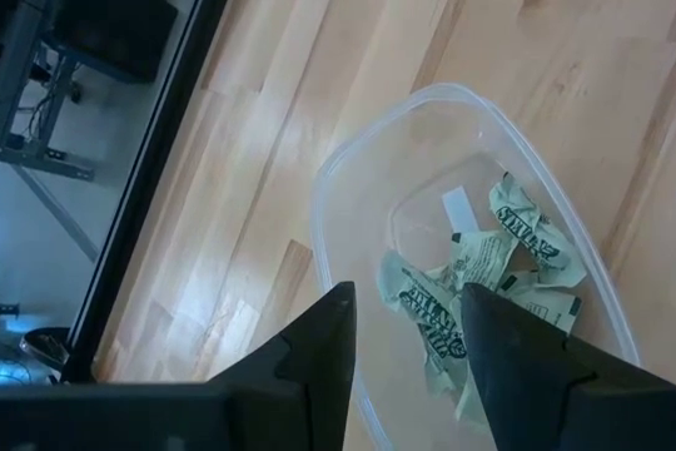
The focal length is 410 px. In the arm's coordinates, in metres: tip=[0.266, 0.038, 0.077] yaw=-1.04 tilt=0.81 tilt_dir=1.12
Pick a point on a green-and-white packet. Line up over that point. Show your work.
Green-and-white packet: pixel (562, 271)
Spot straight below the gripper: (490, 320)
Error right in the image ≈ 0.034 m
Error up in the image ≈ 0.015 m
Image right, in the arm's axes = (cos(yaw), sin(yaw)) = (cos(-1.04), sin(-1.04)) = (0.506, -0.862)
Image up, in the arm's axes = (-sin(yaw), cos(yaw)) = (0.862, 0.506)
Move = error right * image right + error up * image up = 0.034 * (0.506, -0.862) + 0.015 * (0.862, 0.506) = (0.030, -0.022) m
New position = tip + move = (0.266, 0.038) + (0.030, -0.022) = (0.296, 0.016) m
Length of the move = sqrt(0.030^2 + (-0.022)^2) = 0.037 m
Lined up before moving (within 0.02 m)? 0.037 >= 0.02, so no
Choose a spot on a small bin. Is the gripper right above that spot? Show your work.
Small bin: pixel (446, 144)
Spot straight below the gripper: (490, 320)
Error right in the image ≈ -0.013 m
Error up in the image ≈ 0.086 m
Image right, in the arm's axes = (cos(yaw), sin(yaw)) = (cos(-1.04), sin(-1.04)) = (0.506, -0.862)
Image up, in the arm's axes = (-sin(yaw), cos(yaw)) = (0.862, 0.506)
Move = error right * image right + error up * image up = -0.013 * (0.506, -0.862) + 0.086 * (0.862, 0.506) = (0.068, 0.055) m
New position = tip + move = (0.266, 0.038) + (0.068, 0.055) = (0.334, 0.093) m
Length of the move = sqrt(0.068^2 + 0.055^2) = 0.087 m
Lined up (within 0.02 m)? 0.087 >= 0.02, so no
